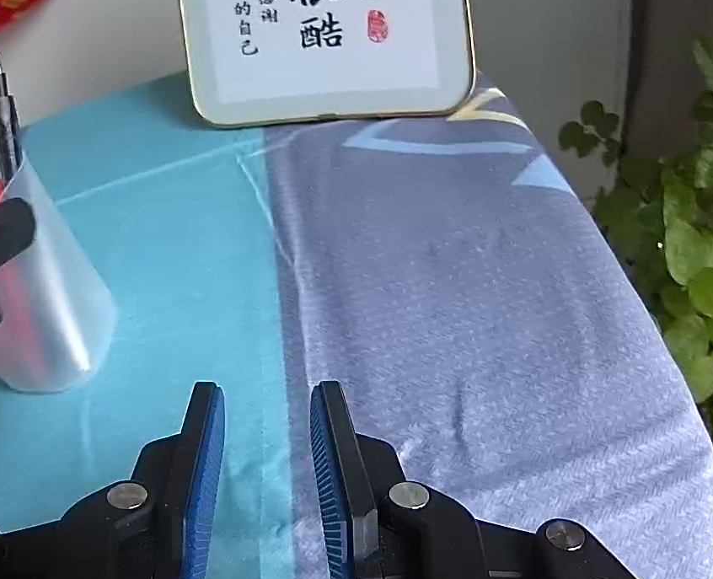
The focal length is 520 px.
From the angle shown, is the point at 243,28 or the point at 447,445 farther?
the point at 243,28

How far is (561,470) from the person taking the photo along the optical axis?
0.158 meters

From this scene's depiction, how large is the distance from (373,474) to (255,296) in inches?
6.21

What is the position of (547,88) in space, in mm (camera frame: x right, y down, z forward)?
(304, -300, 721)

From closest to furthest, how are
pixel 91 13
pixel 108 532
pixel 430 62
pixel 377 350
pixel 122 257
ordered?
1. pixel 108 532
2. pixel 377 350
3. pixel 122 257
4. pixel 430 62
5. pixel 91 13

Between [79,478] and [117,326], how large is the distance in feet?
0.264

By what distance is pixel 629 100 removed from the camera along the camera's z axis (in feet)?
2.450

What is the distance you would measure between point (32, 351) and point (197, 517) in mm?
164

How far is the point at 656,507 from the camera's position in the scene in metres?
0.141

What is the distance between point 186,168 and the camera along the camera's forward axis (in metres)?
0.314

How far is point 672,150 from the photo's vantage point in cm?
70.1

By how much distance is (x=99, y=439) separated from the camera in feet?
0.626

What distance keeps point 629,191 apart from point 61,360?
527mm

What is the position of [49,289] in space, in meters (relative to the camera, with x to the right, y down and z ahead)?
(-0.124, 0.001, 0.184)

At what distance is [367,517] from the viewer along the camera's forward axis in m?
0.074

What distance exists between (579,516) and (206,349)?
16.2 centimetres

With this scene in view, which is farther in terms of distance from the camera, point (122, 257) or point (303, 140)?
point (303, 140)

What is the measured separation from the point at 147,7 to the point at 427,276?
0.558m

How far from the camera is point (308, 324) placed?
217mm

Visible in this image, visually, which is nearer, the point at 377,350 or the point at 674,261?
the point at 377,350

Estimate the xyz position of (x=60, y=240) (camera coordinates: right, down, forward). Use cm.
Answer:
(-12.2, -2.0, 19.0)

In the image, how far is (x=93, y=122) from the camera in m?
0.402

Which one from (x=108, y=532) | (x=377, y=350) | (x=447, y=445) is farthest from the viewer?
(x=377, y=350)
